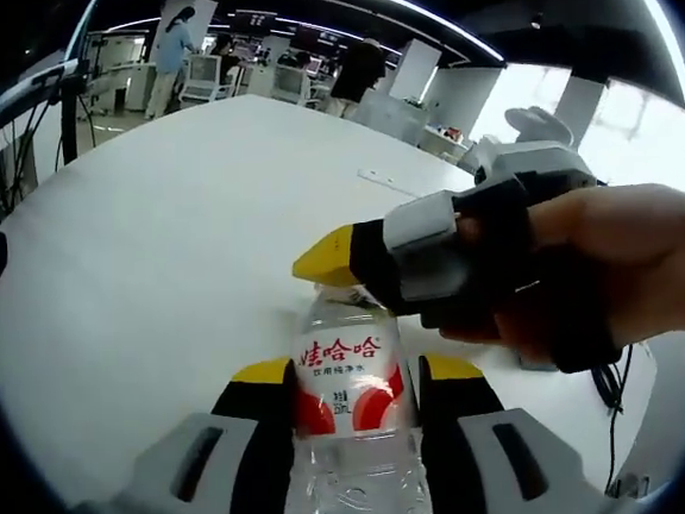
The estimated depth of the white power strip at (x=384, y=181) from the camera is forty-four centimetres.
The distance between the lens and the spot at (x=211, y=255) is eighteen centimetres.
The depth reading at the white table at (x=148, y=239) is sixteen centimetres.
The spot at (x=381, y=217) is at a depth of thirty-two centimetres.
